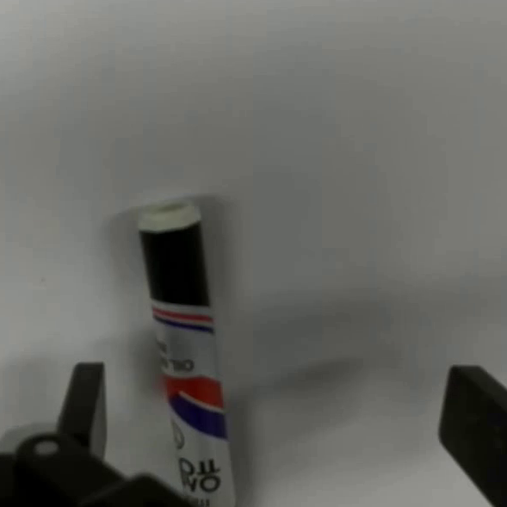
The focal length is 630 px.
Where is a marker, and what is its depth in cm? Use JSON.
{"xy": [170, 222], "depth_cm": 15.4}
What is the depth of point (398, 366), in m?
0.186
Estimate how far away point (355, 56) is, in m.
0.154
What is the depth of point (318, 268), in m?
0.174
